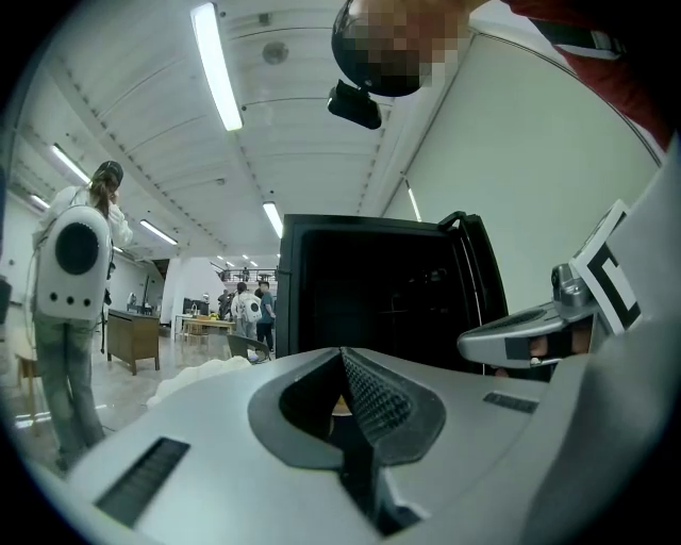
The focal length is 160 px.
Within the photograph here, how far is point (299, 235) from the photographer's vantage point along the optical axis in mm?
313

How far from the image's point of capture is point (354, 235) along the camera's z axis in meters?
0.35

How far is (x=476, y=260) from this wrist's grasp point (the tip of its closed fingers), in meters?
0.35

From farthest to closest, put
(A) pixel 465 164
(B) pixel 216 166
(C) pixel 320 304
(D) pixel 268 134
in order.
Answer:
(B) pixel 216 166, (D) pixel 268 134, (A) pixel 465 164, (C) pixel 320 304

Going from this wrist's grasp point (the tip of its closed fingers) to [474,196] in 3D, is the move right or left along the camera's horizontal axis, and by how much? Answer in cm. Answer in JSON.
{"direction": "right", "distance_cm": 110.6}

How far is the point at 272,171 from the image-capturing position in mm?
2464

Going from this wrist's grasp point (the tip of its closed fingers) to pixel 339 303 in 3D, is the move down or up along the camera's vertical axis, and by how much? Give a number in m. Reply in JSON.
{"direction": "down", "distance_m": 0.071}

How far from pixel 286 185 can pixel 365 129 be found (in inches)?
70.62

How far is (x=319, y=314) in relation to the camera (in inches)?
21.55

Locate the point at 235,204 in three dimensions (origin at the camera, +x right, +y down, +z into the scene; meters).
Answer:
(-2.388, -1.493, 3.224)

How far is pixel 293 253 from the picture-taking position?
0.980 feet

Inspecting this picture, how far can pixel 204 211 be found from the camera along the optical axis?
127.00 inches

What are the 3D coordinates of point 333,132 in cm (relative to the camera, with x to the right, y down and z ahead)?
(-6.8, -188.7, 182.6)

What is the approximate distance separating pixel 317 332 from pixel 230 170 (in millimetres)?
3153

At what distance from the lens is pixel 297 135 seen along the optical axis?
182.7cm

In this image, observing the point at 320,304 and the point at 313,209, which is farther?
the point at 313,209

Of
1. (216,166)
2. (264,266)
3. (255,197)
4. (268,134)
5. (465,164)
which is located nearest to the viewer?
(465,164)

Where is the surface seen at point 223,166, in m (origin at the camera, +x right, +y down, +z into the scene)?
(-1.945, -1.744, 2.114)

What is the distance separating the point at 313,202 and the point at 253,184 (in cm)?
135.8

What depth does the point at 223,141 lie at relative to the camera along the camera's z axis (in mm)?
1647

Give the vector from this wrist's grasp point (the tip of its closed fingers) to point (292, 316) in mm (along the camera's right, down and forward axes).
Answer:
(-87, 28, 151)

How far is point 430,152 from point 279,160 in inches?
86.57

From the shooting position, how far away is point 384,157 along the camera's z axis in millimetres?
2084

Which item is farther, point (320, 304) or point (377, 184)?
point (377, 184)

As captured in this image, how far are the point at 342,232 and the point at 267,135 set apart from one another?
2486 mm

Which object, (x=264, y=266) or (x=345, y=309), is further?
(x=264, y=266)

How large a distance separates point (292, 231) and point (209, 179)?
345.9cm
